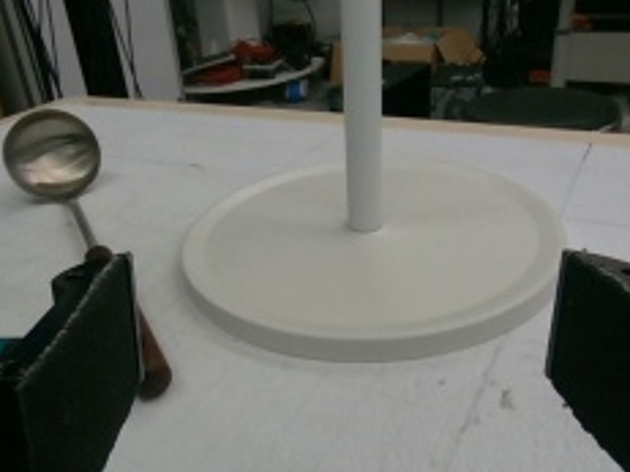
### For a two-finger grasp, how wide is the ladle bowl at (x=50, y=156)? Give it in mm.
67 millimeters

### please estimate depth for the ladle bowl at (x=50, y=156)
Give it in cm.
44.3 centimeters

